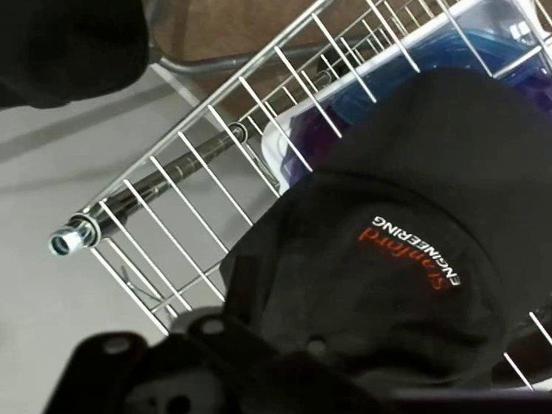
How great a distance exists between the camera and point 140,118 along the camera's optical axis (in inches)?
46.36

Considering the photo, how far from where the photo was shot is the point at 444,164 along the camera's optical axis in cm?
30.1

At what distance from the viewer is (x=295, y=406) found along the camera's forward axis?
84 mm

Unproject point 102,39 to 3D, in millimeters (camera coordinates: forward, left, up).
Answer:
(350, 107, 104)

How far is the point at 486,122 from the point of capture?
30.0cm

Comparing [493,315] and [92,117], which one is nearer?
[493,315]

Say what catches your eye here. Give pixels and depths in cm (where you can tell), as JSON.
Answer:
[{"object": "wire shelf", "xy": [233, 81]}, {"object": "black lettered cap", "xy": [418, 203], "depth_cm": 29.9}]

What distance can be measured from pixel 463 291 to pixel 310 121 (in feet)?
0.902

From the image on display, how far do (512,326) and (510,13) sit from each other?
282 millimetres

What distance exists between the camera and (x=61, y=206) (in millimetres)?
881

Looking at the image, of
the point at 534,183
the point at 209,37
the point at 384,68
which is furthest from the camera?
the point at 209,37

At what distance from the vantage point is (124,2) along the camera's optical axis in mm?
362

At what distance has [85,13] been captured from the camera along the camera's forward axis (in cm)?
32.6

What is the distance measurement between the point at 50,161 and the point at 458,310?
78.9 cm

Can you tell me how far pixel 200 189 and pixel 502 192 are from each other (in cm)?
90.8

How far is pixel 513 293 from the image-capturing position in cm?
31.1

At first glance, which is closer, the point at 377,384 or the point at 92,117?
the point at 377,384

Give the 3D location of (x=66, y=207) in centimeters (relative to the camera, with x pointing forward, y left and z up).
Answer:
(88.5, 33.0, -0.2)
